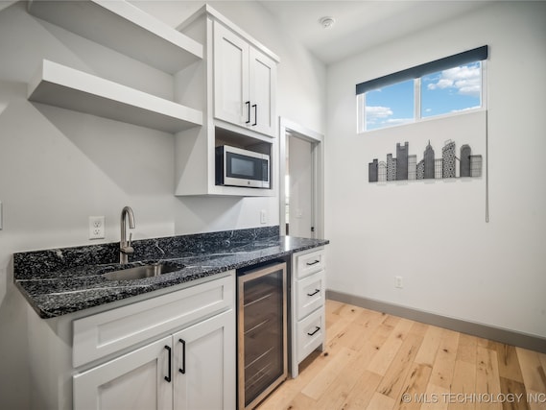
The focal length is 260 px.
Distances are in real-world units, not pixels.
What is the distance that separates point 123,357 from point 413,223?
2.79 metres

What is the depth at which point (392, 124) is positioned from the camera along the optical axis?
9.62 ft

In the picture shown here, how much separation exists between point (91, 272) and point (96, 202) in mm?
383

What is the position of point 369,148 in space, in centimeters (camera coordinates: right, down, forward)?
(114, -67, 304)

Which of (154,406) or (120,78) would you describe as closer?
(154,406)

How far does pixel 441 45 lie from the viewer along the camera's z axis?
2.64 m

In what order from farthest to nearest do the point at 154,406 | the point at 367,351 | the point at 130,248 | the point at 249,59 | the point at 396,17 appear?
the point at 396,17, the point at 367,351, the point at 249,59, the point at 130,248, the point at 154,406

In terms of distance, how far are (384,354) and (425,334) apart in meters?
0.63

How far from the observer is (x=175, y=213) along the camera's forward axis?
173 cm

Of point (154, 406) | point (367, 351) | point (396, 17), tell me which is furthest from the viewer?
point (396, 17)

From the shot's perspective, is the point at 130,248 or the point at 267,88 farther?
the point at 267,88

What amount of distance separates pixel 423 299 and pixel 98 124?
126 inches

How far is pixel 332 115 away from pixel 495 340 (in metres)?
2.87

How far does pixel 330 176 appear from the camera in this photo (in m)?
3.36

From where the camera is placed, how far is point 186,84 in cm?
166

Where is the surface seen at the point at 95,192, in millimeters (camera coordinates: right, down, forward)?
(-953, -67, 1372)

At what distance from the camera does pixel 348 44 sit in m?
2.98

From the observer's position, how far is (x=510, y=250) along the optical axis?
2.31 metres

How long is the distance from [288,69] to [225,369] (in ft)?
8.91

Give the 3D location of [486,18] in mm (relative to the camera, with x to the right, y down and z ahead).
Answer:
(1966, -1720, 2399)

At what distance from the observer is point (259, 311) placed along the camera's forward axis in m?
1.63

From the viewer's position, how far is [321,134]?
3260 millimetres
